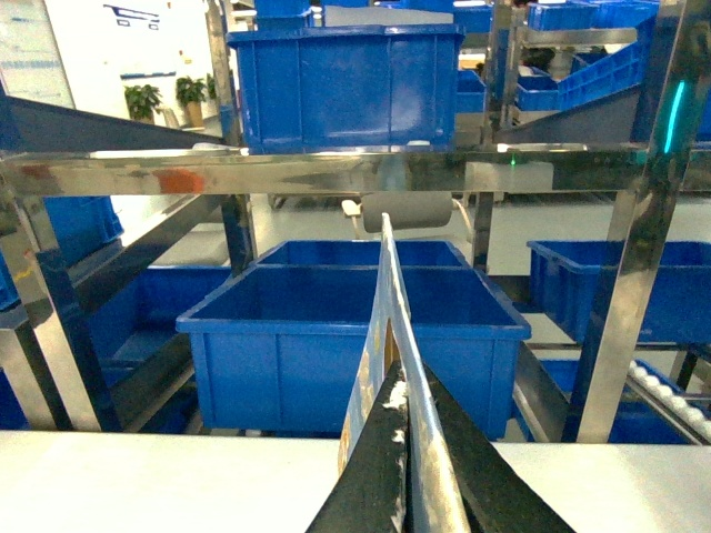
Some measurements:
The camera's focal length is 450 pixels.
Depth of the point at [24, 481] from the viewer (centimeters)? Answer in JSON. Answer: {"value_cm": 50.3}
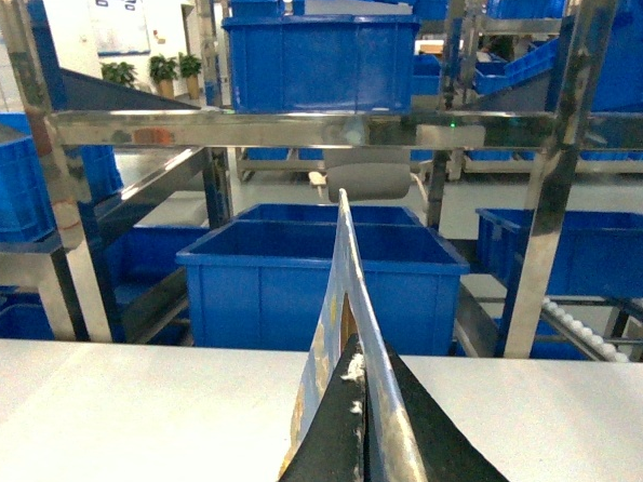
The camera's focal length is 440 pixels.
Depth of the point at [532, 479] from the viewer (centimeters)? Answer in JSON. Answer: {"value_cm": 46.5}
